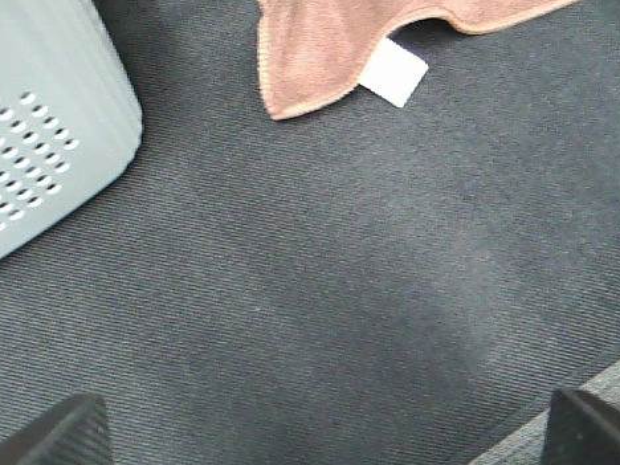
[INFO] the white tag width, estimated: 2.9 cm
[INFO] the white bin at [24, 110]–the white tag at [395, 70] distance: 18.6 cm
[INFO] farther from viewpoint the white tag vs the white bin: the white tag
